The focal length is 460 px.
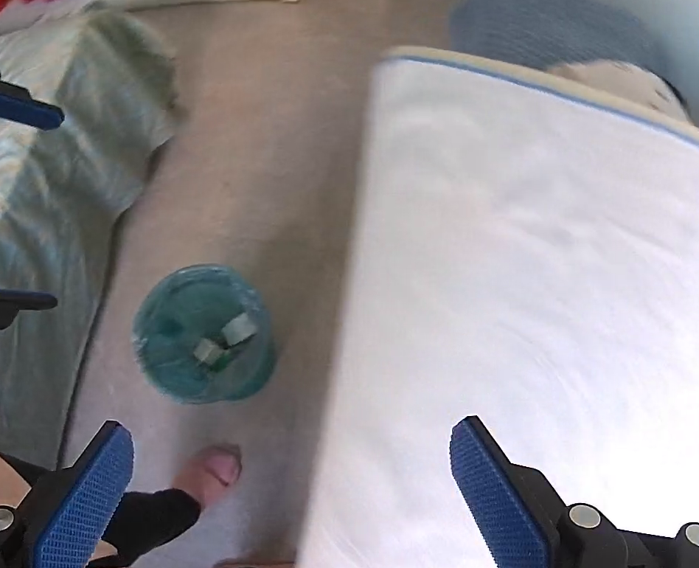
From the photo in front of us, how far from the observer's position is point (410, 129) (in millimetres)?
260

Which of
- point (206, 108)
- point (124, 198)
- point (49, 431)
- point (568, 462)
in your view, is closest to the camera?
point (568, 462)

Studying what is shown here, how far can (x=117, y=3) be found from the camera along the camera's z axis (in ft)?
4.15

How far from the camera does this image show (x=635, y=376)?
0.24 metres

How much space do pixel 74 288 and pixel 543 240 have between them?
33.34 inches

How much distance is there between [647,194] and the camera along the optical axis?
271mm

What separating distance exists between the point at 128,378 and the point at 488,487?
3.061 feet

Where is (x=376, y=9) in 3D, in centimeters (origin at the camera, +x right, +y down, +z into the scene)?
(11.5, -89.9, 129.1)

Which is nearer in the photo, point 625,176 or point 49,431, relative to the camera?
point 625,176

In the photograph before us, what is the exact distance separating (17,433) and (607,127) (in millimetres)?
946

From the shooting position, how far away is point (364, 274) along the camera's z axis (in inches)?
9.15

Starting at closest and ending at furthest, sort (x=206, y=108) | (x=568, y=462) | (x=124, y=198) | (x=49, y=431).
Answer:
(x=568, y=462) → (x=49, y=431) → (x=124, y=198) → (x=206, y=108)

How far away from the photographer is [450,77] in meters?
0.27

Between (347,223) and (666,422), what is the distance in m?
0.84

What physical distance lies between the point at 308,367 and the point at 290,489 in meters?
0.25

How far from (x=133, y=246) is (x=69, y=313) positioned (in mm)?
240

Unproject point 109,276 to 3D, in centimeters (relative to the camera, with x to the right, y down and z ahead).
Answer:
(-54.3, -2.1, 92.9)

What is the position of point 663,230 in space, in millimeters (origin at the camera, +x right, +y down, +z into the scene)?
(229, -41, 268)

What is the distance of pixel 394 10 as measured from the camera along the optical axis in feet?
4.24

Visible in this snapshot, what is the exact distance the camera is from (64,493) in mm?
68

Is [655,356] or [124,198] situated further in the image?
[124,198]

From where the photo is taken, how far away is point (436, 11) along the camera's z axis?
1.30 meters

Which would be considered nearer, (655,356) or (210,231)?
(655,356)
